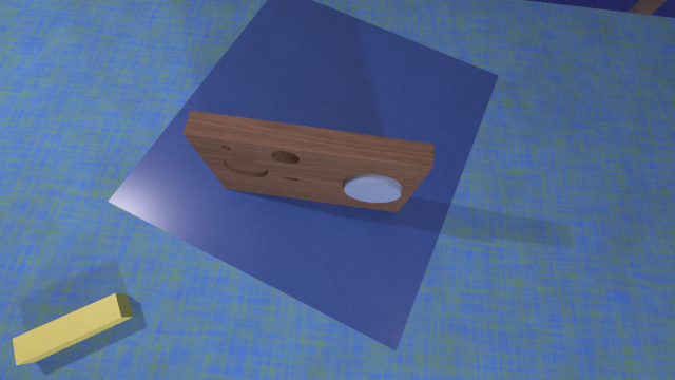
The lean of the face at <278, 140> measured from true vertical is 88°.
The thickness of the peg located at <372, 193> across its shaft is 5.2cm.
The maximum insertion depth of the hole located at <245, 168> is 0.5cm.
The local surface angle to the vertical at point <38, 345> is 90°.
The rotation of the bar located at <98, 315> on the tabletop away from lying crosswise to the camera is 26°.
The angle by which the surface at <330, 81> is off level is 0°.
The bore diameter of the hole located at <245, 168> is 4.1cm.
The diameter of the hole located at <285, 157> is 2.4cm.
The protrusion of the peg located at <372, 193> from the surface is 0.7cm.
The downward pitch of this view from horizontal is 69°.
